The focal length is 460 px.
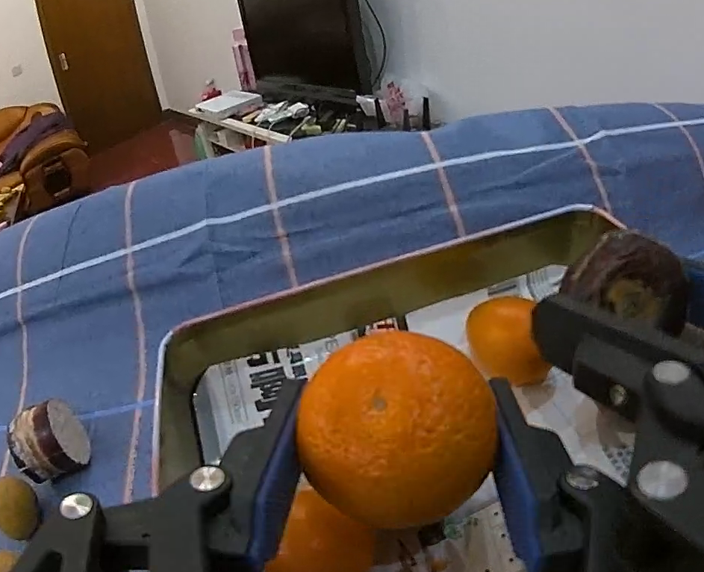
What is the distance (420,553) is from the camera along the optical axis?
0.430 ft

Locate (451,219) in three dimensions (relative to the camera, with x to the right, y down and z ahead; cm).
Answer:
(5.1, -3.5, 23.2)

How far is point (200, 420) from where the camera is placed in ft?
0.59

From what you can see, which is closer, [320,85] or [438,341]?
[438,341]

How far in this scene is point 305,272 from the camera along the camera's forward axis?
233 millimetres

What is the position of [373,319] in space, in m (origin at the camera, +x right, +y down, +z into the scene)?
(0.010, 0.015, 0.204)

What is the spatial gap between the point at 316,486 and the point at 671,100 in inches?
42.30

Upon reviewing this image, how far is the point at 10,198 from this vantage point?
5.596 ft

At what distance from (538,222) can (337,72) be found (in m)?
1.46

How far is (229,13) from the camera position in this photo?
7.072ft

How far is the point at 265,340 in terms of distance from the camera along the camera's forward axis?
0.635 feet

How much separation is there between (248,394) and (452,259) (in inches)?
4.17

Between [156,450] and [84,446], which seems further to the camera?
[84,446]

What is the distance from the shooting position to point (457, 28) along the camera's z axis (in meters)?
1.15

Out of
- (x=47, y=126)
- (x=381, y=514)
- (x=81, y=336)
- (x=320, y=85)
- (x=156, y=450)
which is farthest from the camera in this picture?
(x=47, y=126)

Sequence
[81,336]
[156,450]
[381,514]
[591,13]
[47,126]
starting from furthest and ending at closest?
1. [47,126]
2. [591,13]
3. [81,336]
4. [156,450]
5. [381,514]

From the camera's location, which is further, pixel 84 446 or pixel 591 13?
pixel 591 13

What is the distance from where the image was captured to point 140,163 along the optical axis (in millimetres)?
3110

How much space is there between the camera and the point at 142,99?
3.72 m

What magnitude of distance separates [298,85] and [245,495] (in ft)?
5.97

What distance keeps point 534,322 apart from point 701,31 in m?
0.99

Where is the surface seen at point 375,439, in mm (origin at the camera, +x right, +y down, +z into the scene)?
(4, 30, 87)

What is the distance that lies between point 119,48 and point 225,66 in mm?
1760
